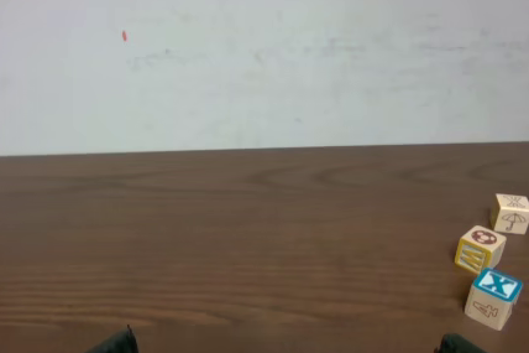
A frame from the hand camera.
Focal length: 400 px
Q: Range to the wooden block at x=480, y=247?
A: It's roughly 0.345 meters from the lens.
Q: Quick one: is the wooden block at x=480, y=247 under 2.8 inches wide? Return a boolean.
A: True
